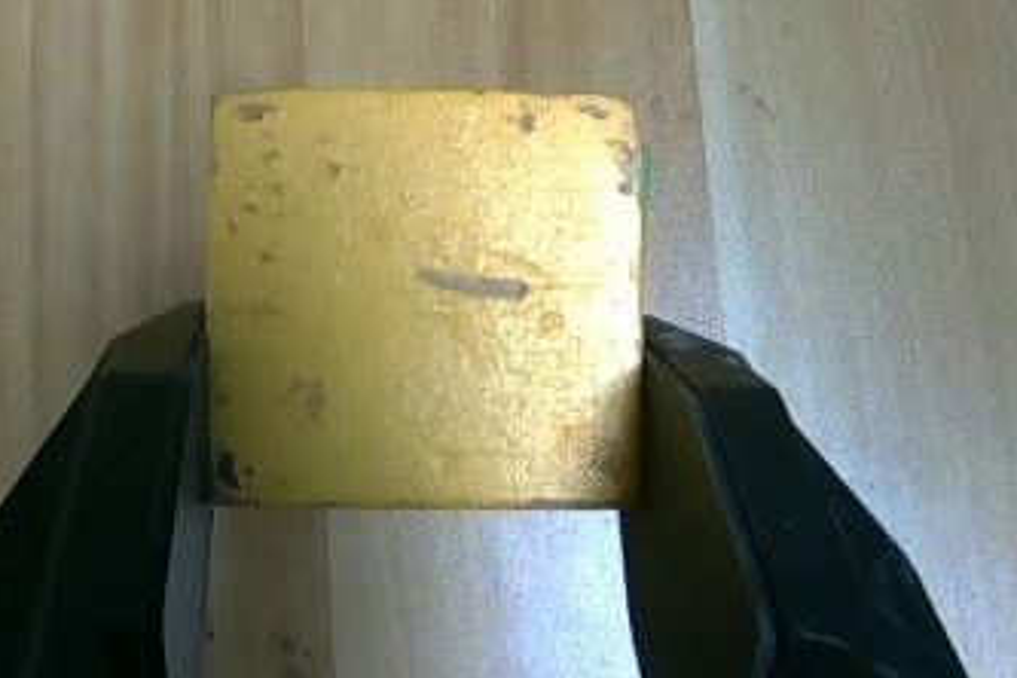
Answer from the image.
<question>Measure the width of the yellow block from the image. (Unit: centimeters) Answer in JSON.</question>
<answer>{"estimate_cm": 3.9}</answer>
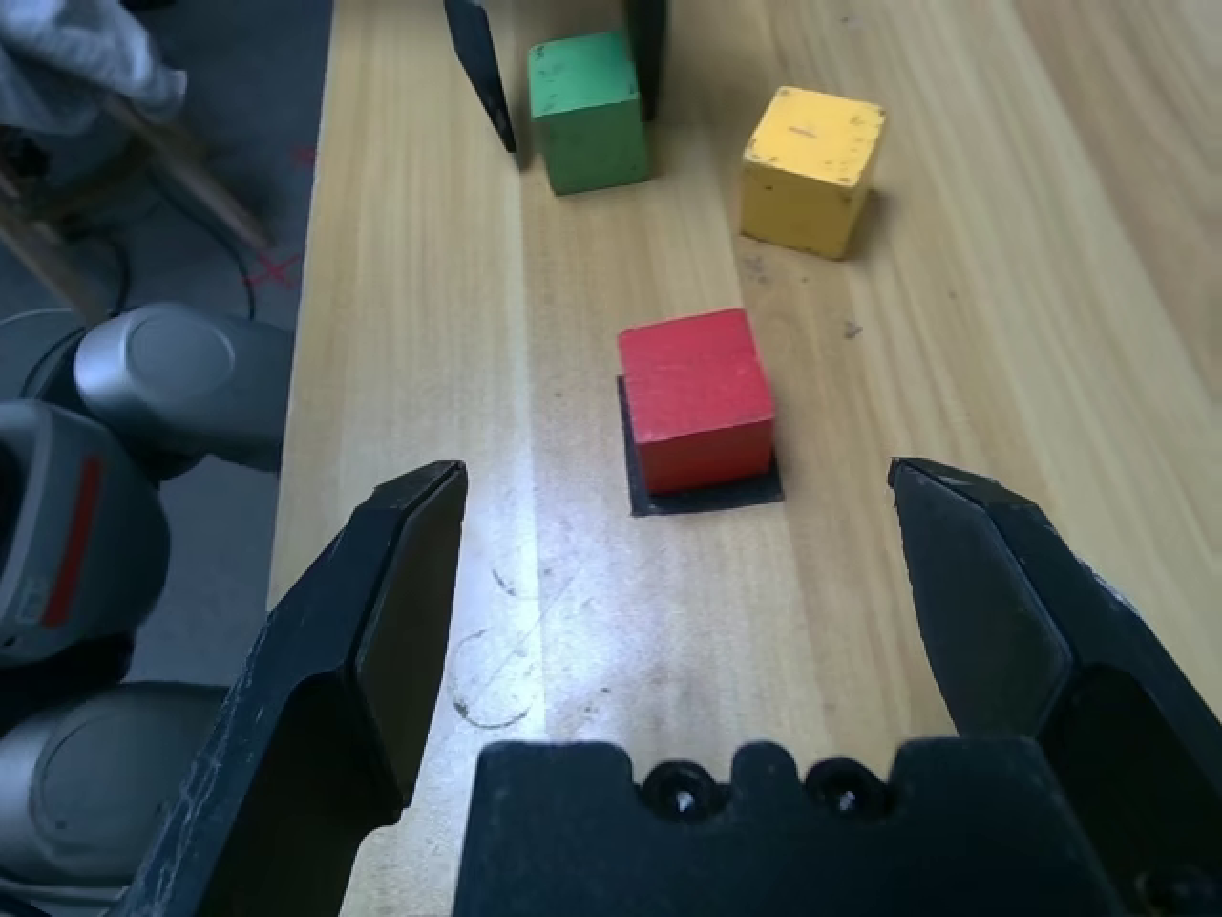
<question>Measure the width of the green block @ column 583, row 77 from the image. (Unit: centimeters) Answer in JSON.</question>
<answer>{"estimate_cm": 3.8}</answer>
